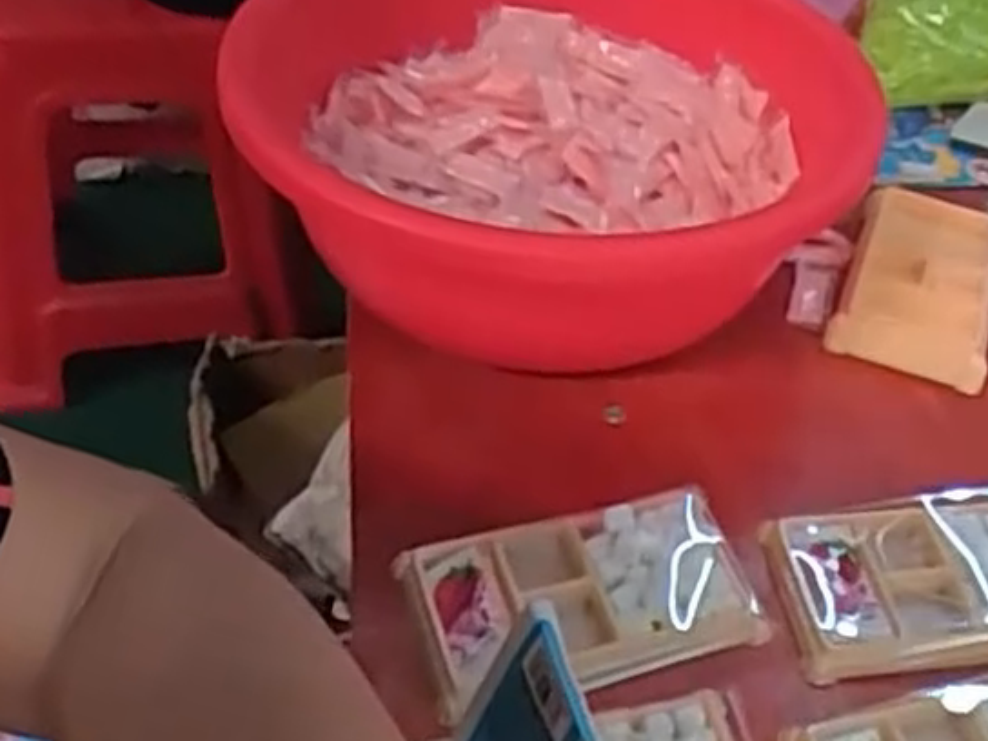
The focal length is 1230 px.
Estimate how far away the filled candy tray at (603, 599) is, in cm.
49.7
